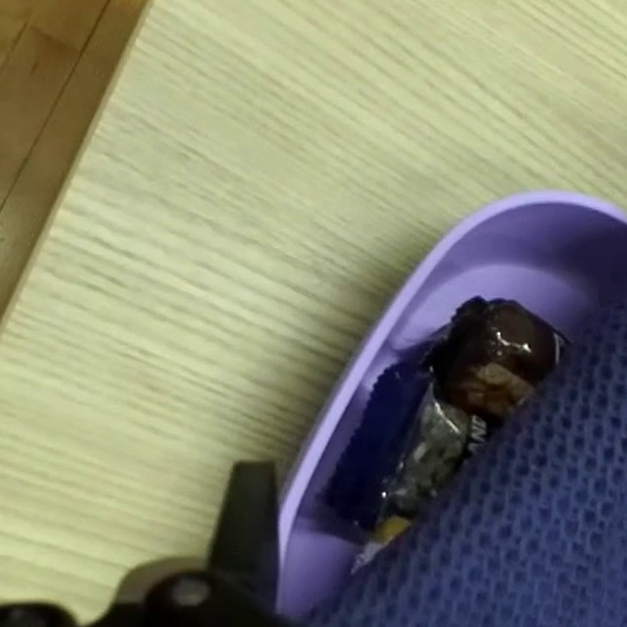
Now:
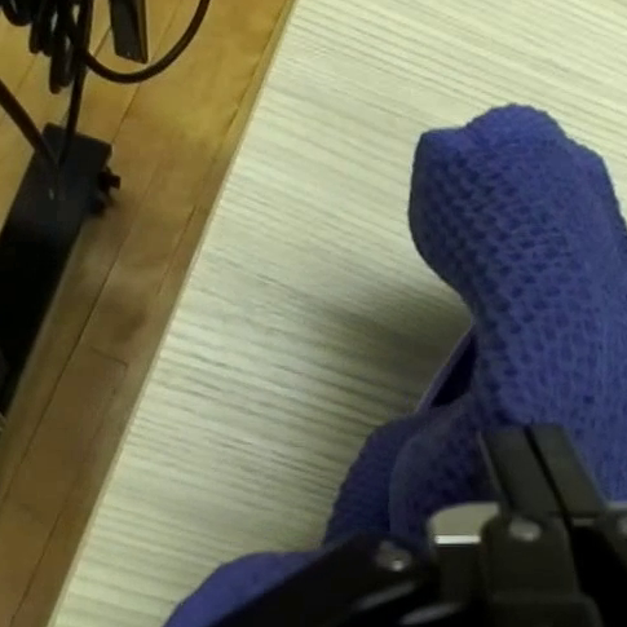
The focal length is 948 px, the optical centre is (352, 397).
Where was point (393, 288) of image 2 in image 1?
[338, 182]
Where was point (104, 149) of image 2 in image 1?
out of view
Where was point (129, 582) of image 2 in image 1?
out of view
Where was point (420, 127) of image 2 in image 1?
out of view
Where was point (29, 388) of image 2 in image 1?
out of view
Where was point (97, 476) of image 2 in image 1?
out of view
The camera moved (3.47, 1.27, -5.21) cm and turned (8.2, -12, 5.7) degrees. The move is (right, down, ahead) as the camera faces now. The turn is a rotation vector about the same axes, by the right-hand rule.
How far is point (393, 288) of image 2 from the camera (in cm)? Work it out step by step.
Match in image 1: (338, 182)
Lens distortion: small
Corrected for the turn = (338, 182) rotated by (-8.2, 12, -5.7) degrees = (522, 311)
Disparity in x = 522 − 393 = 129 px
Pixels from centre = 522 − 352 = 170 px
Depth = (focal length × move right − pixels from centre × move ahead) / disparity = (948 × 3.47 − 170 × (-5.21)) / 129 = (3289.56 − (-885.7)) / 129 = 4175.26 / 129 = 32.4 cm
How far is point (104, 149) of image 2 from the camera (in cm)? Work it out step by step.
Match in image 1: out of view, so can't triangulate
Depth ≈ 104.6 cm
